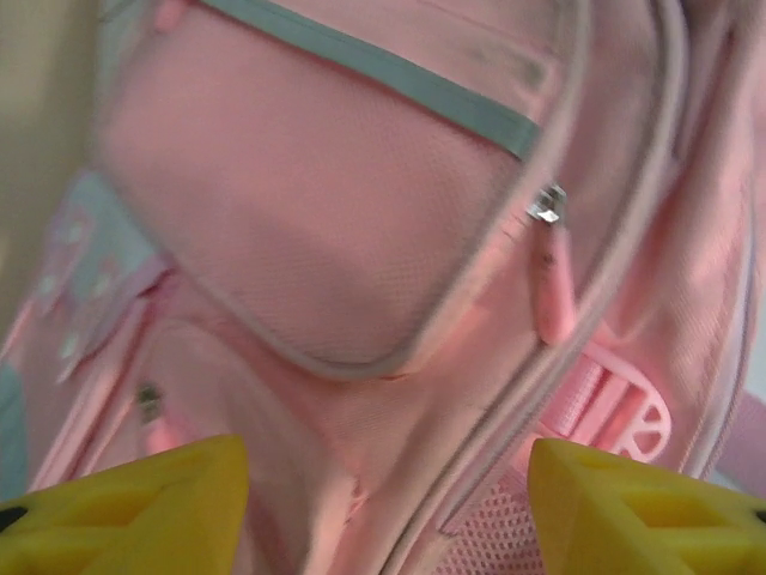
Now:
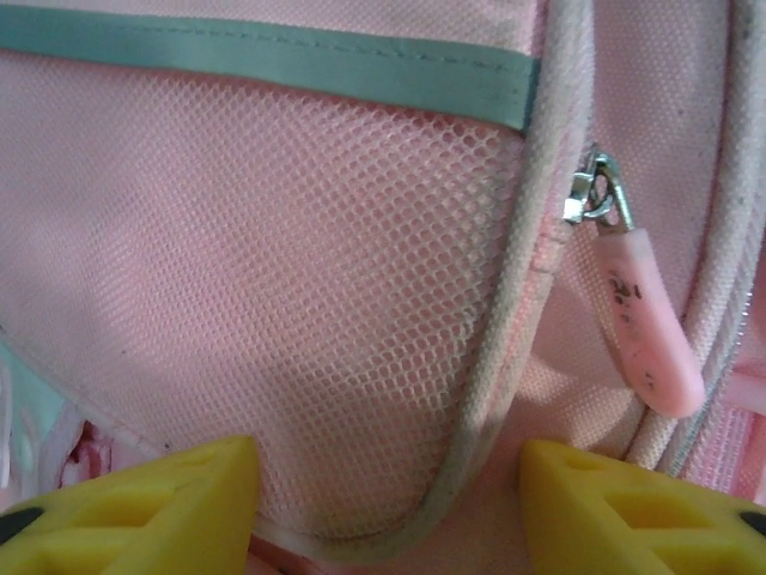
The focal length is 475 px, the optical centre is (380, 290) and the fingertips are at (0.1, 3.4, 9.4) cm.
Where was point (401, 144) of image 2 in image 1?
[452, 145]
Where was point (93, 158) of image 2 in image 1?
[255, 93]
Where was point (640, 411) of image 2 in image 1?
[536, 343]
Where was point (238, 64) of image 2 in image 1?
[382, 76]
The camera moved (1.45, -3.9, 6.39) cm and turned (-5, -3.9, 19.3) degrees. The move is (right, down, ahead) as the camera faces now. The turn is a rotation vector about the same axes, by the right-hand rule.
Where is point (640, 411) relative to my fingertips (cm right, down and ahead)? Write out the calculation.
Same point in image 1: (536, 343)
Lens distortion: small
With the camera's turn undone = (536, 343) rotated by (5, 3.9, -19.3) degrees = (574, 242)
Disparity in y = 242 - 411 = -169 px
Pixels from centre = 242 - 290 = -48 px
Depth = (focal length × move down - pixels from centre × move ahead) / disparity = (475 × (-3.9) - (-48) × 6.39) / (-169) = (-1852.5 - (-306.72)) / (-169) = -1545.78 / (-169) = 9.1 cm
Right of the camera = (x - centre x) × depth / focal length = (640 - 380) × 9.1 / 475 = 5.0 cm
Down from the camera = (y - centre y) × depth / focal length = (411 - 290) × 9.1 / 475 = 2.3 cm
Offset = (right, down, depth) - fingertips = (5.0, 2.3, 9.1) - (0.1, 3.4, 9.4) = (4.9, -1.1, -0.3) cm
If I closed now, would that point be between the fingertips? maybe
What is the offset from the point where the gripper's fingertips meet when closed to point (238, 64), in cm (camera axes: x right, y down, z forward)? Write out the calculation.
Same point in image 1: (382, 76)
Lens distortion: small
With the camera's turn undone = (382, 76) rotated by (5, 3.9, -19.3) degrees = (334, 32)
Disparity in x = 334 - 238 = 96 px
Pixels from centre = 334 - 380 = -46 px
Depth = (focal length × move right - pixels from centre × move ahead) / disparity = (475 × 1.45 - (-46) × 6.39) / 96 = (688.75 - (-293.94)) / 96 = 982.69 / 96 = 10.2 cm
Right of the camera = (x - centre x) × depth / focal length = (238 - 380) × 10.2 / 475 = -3.0 cm
Down from the camera = (y - centre y) × depth / focal length = (64 - 290) × 10.2 / 475 = -4.9 cm
Offset = (right, down, depth) - fingertips = (-3.0, -4.9, 10.2) - (0.1, 3.4, 9.4) = (-3.1, -8.3, 0.8) cm
If I closed now, would that point be between the fingertips? no
